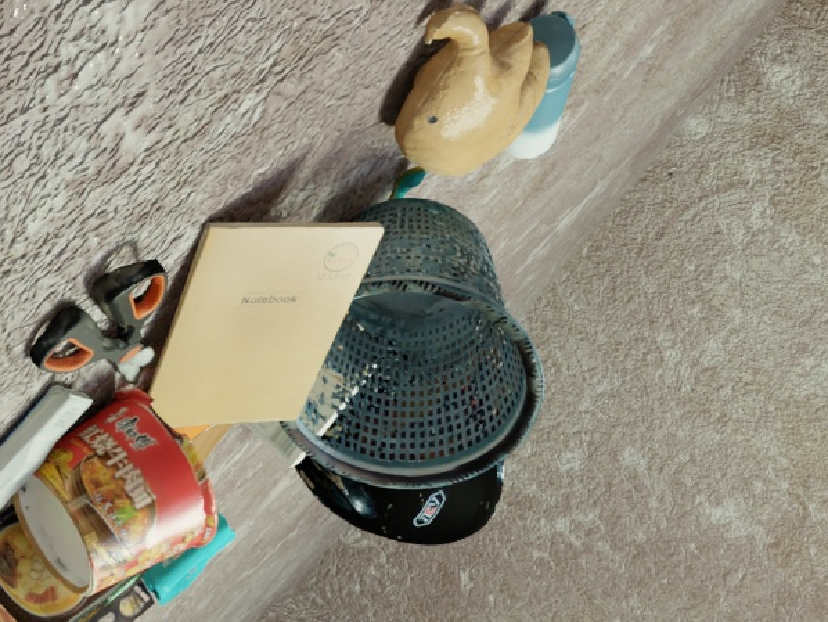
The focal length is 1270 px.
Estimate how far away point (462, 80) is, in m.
0.968
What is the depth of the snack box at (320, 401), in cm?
138.1
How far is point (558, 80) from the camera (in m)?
1.183
